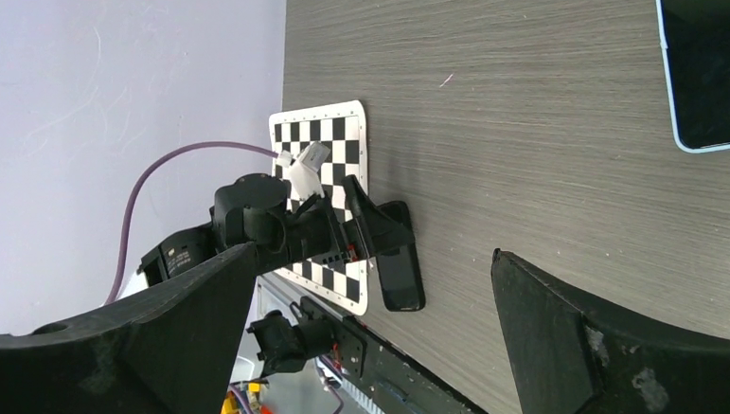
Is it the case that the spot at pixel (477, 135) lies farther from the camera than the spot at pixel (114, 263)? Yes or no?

no

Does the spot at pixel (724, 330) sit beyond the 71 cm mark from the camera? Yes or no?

no

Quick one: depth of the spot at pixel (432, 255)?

52.8 cm

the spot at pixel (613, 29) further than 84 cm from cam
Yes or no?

no

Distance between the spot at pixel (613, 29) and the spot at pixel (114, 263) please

84.7 cm

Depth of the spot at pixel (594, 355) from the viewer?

7.6 cm

